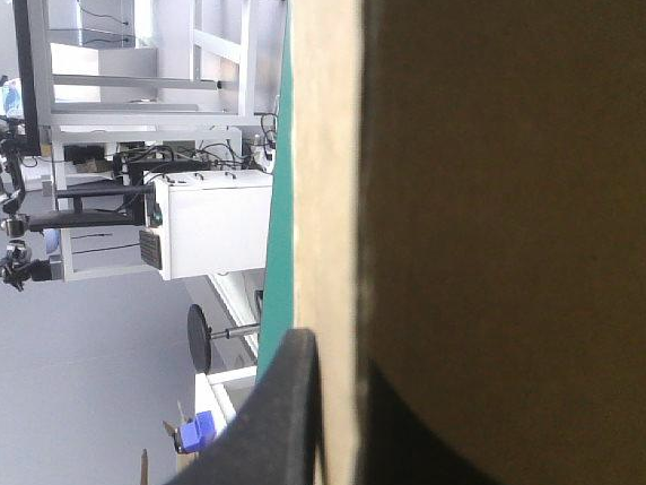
Can you tell how far the spot at pixel <78, 55> is from the camera? No need to be exact. Tell me briefly.
Roughly 3.4 metres.

Which is nearer to the camera, would you say: the spot at pixel <254, 241> or the spot at pixel <78, 315>? Tell me briefly.
It looks like the spot at pixel <254, 241> is nearer.

What's the depth of the spot at pixel <31, 39> in this frame? No need to be exact. Tell me briefly.
About 2.7 metres from the camera.

Depth of the spot at pixel <46, 85> from the viewer? No need to be exact. Tell me briefly.
I'd estimate 2.8 metres.

Give me the difference in range between the spot at pixel <129, 11> and the spot at pixel <57, 453>, the first being farther. No need to be exact. Tell me briefly.
About 0.6 metres.

Between the spot at pixel <78, 55> and the spot at pixel <78, 315>, how far is it? No need to be exact. Tell me briefly.
Roughly 1.8 metres in a straight line.

